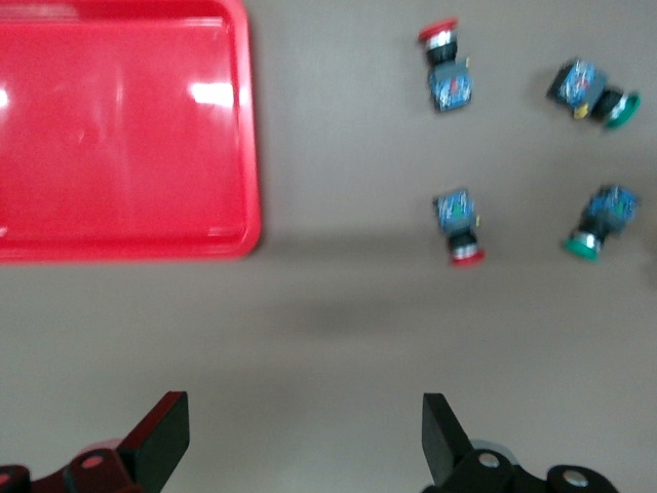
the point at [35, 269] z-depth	448 mm
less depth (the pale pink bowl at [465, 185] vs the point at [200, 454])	no pale pink bowl in view
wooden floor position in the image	not in frame
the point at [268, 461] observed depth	507 mm
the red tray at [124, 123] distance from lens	413 mm
